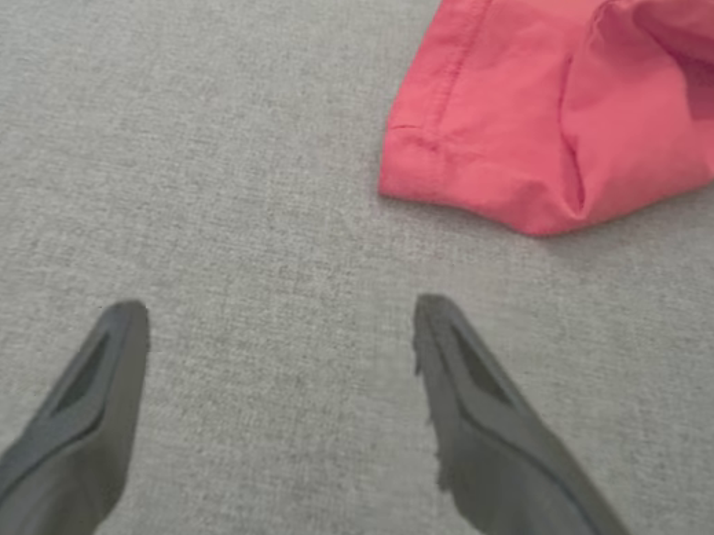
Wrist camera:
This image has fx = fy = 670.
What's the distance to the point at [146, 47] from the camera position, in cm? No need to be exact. 24 centimetres.
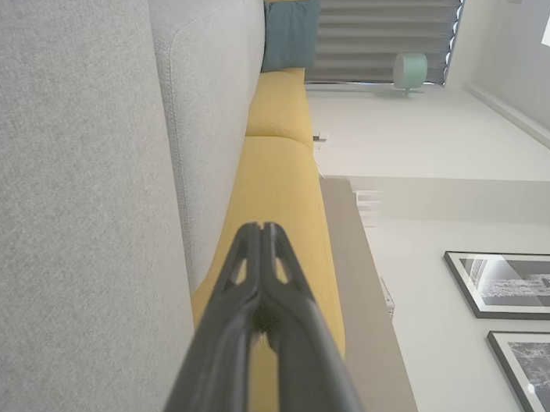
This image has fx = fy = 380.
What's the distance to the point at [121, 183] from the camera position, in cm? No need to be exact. 28 centimetres.
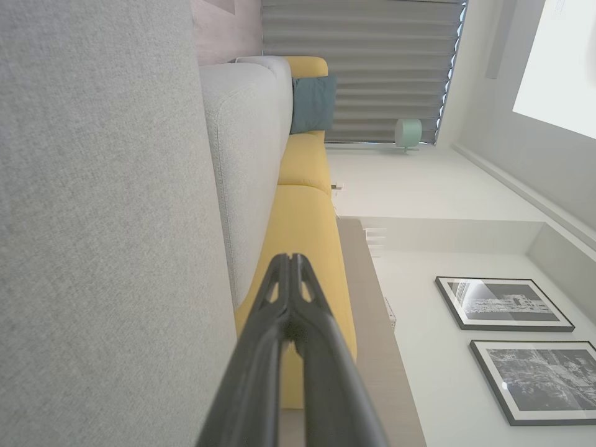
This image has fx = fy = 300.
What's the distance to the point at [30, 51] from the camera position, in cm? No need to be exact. 13 centimetres.
